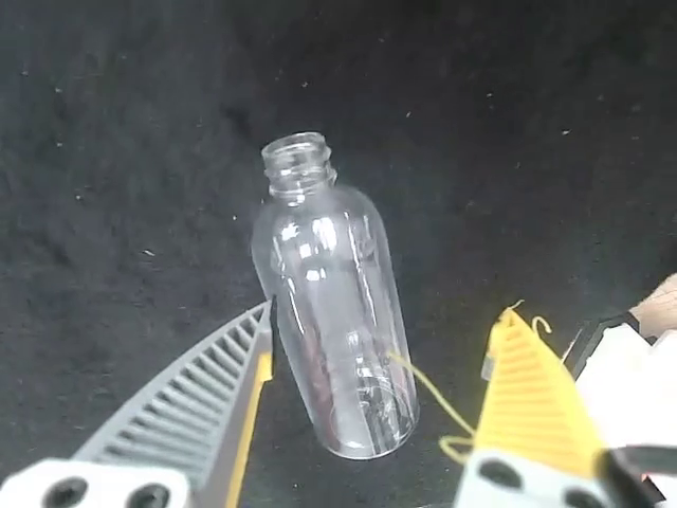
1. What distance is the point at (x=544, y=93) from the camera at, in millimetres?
157 millimetres.
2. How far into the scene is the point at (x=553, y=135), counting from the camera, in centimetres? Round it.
16 centimetres.
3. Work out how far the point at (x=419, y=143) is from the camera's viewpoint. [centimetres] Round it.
16 centimetres.
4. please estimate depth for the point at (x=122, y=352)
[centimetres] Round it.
19 centimetres.
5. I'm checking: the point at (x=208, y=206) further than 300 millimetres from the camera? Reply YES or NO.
NO.
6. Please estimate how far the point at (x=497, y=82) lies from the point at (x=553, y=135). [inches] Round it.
1 inch.
